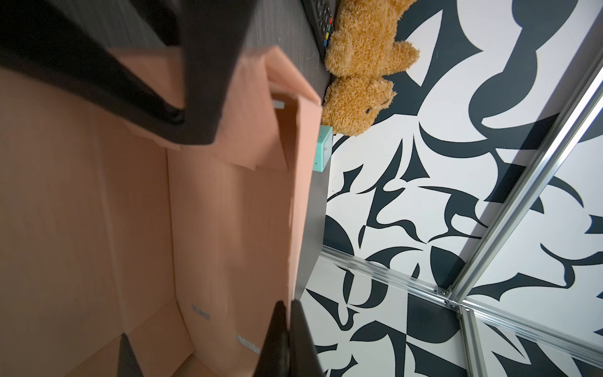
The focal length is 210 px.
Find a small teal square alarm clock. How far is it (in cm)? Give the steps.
Position in the image: (325, 132)
Opposite edges: (320, 171), (327, 126)
Apparent size = √((327 - 320)² + (171 - 126)²) = 46 px
Physical size ≈ 7.8 cm
Depth = focal length · physical size / apparent size = 210 · 7.8 / 46 = 35.6 cm
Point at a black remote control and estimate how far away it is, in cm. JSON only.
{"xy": [319, 13], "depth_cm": 25.5}
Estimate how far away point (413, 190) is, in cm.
56.8
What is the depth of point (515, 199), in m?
0.451
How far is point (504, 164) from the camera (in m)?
0.457
